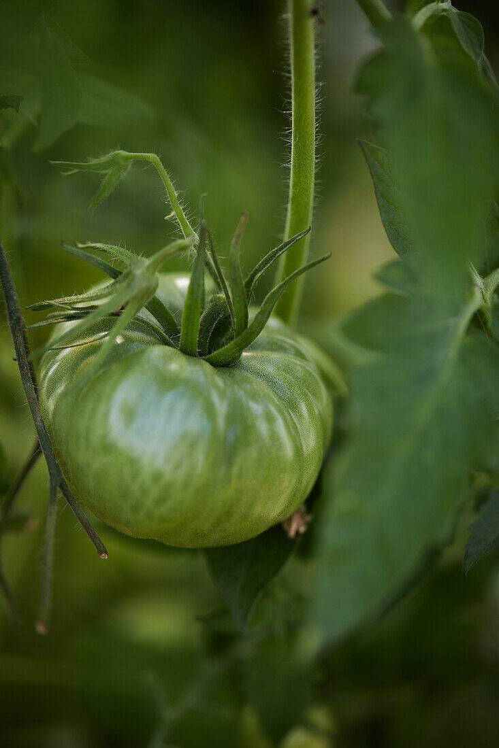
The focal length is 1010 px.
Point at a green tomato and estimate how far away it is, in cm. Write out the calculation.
Pixel: (188, 431)
Endpoints: (42, 411), (325, 449)
Size in the image = √((325 − 42)² + (449 − 411)²) = 286 px
Physical size ≈ 8.0 cm
Depth = focal length × physical size / size in the image = 1010 × 8.0 / 286 = 28.3 cm
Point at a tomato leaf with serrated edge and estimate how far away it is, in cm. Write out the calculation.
Pixel: (416, 343)
Endpoints: (380, 612), (452, 55)
Size in the image = √((452 − 380)² + (612 − 55)²) = 562 px
Physical size ≈ 13.5 cm
Depth = focal length × physical size / size in the image = 1010 × 13.5 / 562 = 24.3 cm
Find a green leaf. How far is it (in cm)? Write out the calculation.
Pixel: (434, 149)
Endpoints: (405, 21), (461, 290)
Size in the image = √((461 − 405)² + (290 − 21)²) = 275 px
Physical size ≈ 6.6 cm
Depth = focal length × physical size / size in the image = 1010 × 6.6 / 275 = 24.2 cm
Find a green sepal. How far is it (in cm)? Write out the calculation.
Pixel: (193, 302)
Endpoints: (186, 354), (203, 229)
Size in the image = √((203 − 186)² + (354 − 229)²) = 126 px
Physical size ≈ 3.6 cm
Depth = focal length × physical size / size in the image = 1010 × 3.6 / 126 = 28.9 cm
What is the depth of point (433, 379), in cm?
25.2
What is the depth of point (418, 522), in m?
0.24
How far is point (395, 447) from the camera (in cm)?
24.2
